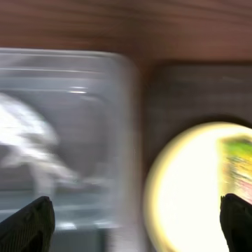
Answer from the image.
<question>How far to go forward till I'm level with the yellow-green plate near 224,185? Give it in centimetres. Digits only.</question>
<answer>15</answer>
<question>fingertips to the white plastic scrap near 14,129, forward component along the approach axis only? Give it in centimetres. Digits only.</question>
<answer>15</answer>
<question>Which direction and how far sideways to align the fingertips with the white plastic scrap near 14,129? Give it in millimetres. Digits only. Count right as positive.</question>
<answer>-129</answer>
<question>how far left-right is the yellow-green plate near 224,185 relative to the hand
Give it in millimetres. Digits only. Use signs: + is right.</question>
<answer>112</answer>
